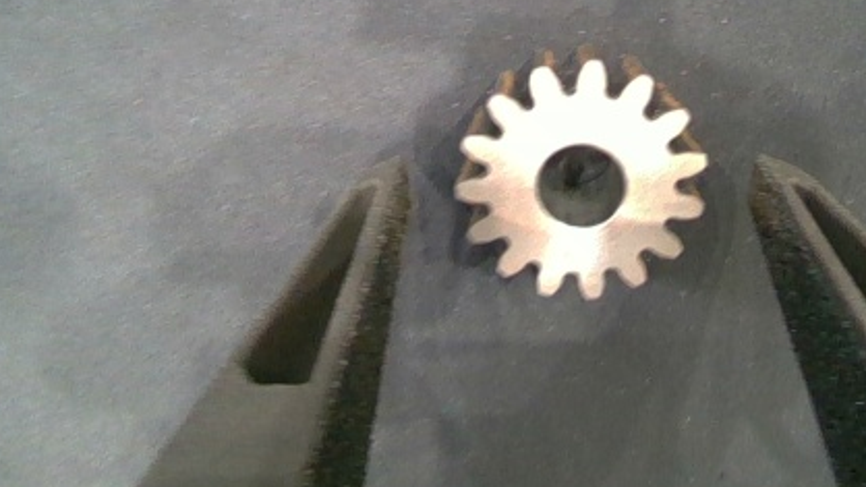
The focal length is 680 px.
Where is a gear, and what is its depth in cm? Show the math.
Location: (574, 121)
Edge pixels: (572, 272), (593, 58)
Apparent span = sqrt((593 - 572)^2 + (272 - 58)^2) = 215 px
Actual span ≈ 3.7 cm
Depth = focal length * actual span / apparent span = 680 * 3.7 / 215 = 11.7 cm
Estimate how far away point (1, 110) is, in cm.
13.8
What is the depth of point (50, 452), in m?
0.168
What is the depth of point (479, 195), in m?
0.114
